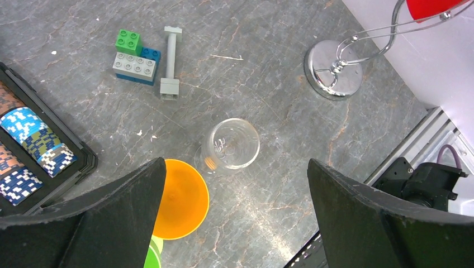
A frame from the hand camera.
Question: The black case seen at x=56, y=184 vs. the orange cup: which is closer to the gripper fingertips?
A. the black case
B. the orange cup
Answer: B

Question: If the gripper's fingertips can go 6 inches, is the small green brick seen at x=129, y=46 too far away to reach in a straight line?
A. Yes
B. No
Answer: A

